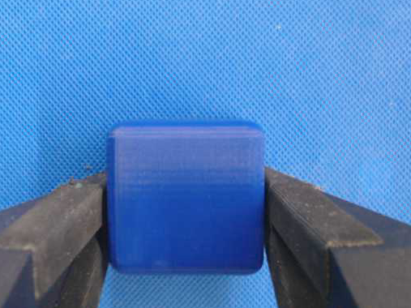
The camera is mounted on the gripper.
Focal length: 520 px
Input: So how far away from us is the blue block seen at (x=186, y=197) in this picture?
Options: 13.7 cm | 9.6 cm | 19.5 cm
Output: 13.7 cm
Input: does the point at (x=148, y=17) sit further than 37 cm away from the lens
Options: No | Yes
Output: No
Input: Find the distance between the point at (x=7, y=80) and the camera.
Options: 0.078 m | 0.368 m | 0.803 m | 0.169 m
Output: 0.169 m
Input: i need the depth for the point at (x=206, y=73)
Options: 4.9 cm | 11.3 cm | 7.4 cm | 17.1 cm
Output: 17.1 cm
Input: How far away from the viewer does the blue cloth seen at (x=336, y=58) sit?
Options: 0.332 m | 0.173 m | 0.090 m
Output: 0.173 m
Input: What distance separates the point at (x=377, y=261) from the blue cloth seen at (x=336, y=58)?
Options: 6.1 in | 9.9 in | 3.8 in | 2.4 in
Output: 3.8 in
